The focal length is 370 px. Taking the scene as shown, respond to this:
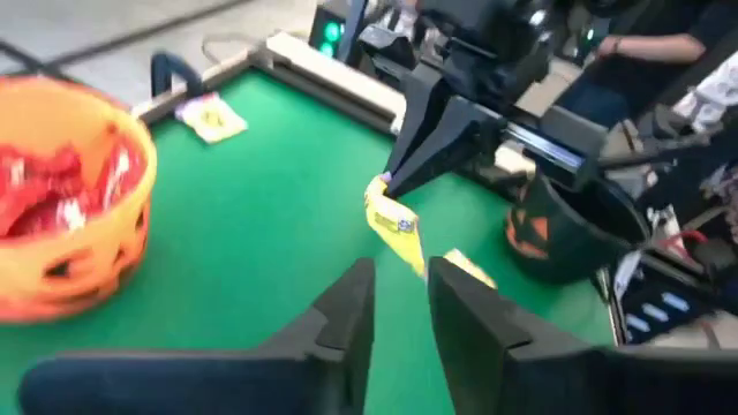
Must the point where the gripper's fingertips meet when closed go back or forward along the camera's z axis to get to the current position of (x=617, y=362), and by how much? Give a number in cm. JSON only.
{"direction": "back", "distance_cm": 7.4}

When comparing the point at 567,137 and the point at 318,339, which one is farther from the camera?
the point at 567,137

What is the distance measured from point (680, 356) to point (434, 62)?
0.786 feet

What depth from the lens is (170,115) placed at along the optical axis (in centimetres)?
53.0

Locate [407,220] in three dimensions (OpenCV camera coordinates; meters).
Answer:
(0.023, 0.006, 0.240)

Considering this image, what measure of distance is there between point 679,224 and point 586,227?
2.726 m

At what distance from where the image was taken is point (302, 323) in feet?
0.216

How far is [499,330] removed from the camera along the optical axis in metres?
0.064

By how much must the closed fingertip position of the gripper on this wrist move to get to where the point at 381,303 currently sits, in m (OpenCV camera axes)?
(0.001, 0.092, 0.335)

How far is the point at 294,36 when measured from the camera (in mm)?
2839

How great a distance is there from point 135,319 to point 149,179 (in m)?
0.143

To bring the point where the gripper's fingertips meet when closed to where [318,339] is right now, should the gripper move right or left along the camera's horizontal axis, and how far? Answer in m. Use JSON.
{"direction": "left", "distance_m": 0.019}

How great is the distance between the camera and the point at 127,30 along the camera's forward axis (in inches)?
85.93

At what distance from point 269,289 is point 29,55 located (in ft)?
7.283

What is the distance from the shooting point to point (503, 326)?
0.215ft

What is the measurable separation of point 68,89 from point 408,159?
30.6 centimetres

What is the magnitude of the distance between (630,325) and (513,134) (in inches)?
28.17

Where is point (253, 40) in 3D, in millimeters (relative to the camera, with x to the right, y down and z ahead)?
(-826, -1186, 2594)

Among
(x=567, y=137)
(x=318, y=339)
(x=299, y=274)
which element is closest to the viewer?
(x=318, y=339)

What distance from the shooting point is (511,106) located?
0.760 ft

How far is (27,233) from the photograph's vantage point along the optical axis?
30.9 centimetres

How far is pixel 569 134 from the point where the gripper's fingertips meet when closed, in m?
0.155

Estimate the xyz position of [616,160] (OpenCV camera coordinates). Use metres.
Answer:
(0.382, -0.078, 0.577)

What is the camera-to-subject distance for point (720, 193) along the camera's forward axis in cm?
232.3

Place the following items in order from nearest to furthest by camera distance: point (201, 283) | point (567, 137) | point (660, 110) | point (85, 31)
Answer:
point (567, 137)
point (201, 283)
point (85, 31)
point (660, 110)

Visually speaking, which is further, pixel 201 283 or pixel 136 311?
pixel 201 283

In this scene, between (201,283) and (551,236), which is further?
(551,236)
